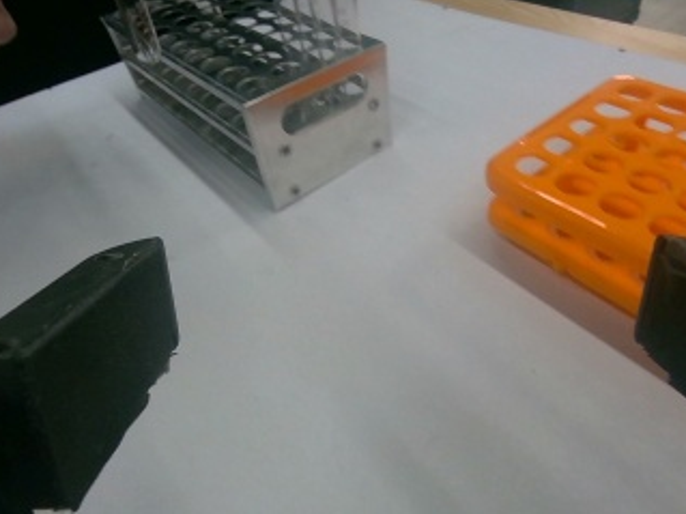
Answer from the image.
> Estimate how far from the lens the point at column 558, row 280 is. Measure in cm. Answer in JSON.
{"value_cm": 23.1}
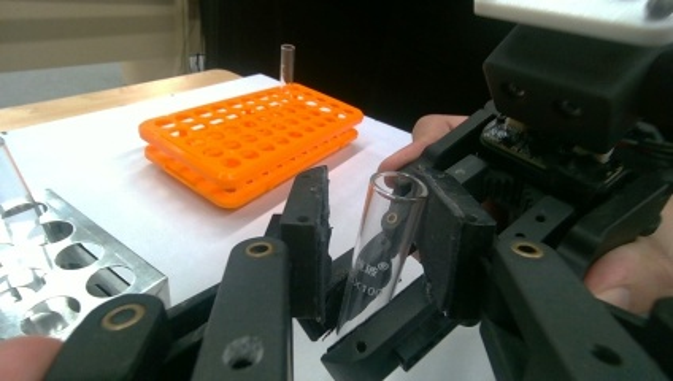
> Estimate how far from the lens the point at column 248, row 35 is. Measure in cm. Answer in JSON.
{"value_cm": 140.3}
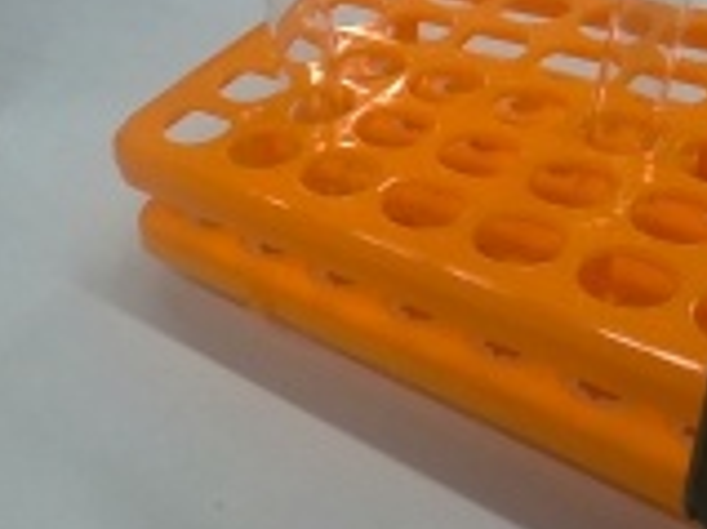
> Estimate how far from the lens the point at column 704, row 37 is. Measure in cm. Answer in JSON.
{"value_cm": 27.4}
